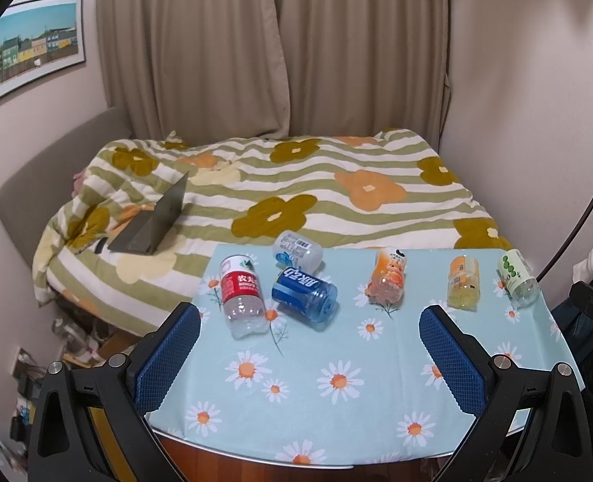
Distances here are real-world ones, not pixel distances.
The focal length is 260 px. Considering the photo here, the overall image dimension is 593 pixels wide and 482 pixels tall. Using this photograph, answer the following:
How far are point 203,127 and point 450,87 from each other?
159.0 centimetres

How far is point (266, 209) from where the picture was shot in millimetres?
960

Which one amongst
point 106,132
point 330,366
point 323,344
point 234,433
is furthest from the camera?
point 106,132

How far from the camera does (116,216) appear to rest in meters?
0.94

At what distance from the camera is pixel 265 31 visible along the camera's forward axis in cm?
102.8

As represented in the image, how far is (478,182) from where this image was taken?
1050 millimetres

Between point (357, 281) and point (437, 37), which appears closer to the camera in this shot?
point (357, 281)

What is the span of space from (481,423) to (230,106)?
167.2 centimetres

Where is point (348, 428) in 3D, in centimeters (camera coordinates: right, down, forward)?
(6.4, 24.8, 27.3)

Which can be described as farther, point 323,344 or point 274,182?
point 274,182

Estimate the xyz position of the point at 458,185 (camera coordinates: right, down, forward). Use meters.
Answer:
(0.708, -0.239, 0.964)

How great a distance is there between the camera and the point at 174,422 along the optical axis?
27.6 cm

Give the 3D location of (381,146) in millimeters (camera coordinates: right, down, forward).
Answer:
(468, -525, 1337)

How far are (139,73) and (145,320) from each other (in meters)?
1.46

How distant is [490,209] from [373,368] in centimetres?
106.4

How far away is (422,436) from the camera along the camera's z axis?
24.5cm

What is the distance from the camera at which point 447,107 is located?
1.23 meters

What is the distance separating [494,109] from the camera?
2.683 ft

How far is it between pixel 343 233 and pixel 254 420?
24.23 inches

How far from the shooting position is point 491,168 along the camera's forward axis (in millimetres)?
933

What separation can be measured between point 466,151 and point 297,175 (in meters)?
0.93

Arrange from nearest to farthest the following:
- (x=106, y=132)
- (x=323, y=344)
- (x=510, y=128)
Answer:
(x=323, y=344) → (x=510, y=128) → (x=106, y=132)

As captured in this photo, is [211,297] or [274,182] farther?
[274,182]
